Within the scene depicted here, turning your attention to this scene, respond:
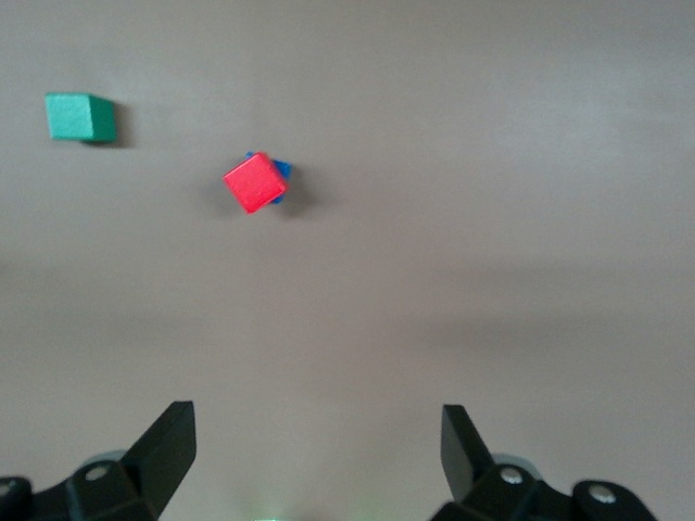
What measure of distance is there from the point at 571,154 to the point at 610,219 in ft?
0.347

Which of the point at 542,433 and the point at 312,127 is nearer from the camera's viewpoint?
the point at 312,127

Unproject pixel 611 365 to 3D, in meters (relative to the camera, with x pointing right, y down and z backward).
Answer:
(0.382, 0.150, -0.608)

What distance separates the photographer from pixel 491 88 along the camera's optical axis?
521 mm

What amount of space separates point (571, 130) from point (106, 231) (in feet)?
2.029

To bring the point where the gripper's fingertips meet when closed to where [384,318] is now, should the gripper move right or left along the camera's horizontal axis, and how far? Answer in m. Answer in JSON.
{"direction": "right", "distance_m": 0.059}

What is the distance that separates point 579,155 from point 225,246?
478 millimetres

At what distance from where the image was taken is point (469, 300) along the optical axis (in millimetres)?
581

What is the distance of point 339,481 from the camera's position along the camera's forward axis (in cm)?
64.1

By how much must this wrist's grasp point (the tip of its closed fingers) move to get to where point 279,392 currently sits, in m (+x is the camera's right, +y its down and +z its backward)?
(-0.091, 0.128, -0.442)

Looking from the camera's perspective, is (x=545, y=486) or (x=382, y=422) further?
(x=382, y=422)

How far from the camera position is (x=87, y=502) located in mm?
96

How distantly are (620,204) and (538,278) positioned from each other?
0.473 ft

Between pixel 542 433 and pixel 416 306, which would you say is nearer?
pixel 416 306

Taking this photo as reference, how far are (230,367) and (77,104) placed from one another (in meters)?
0.378

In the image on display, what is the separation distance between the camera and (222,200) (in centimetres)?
54.5

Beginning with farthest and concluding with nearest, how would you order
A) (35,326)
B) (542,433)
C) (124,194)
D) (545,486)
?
(542,433) → (35,326) → (124,194) → (545,486)

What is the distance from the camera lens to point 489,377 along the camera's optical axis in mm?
607

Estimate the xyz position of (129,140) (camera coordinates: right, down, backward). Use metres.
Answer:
(-0.278, -0.154, -0.526)

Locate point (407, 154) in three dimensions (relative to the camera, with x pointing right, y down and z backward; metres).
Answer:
(0.073, -0.137, -0.537)

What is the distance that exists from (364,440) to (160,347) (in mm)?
325

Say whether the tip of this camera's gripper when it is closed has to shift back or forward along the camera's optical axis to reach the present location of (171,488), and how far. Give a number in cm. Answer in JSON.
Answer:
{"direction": "back", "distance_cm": 3.5}

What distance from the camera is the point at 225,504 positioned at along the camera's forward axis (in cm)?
64.6

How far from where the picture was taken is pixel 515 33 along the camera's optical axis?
508 mm

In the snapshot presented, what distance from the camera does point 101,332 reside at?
58.1 cm

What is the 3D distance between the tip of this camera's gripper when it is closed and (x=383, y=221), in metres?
0.411

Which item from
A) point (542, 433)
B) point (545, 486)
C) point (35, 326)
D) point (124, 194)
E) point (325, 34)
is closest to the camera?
point (545, 486)
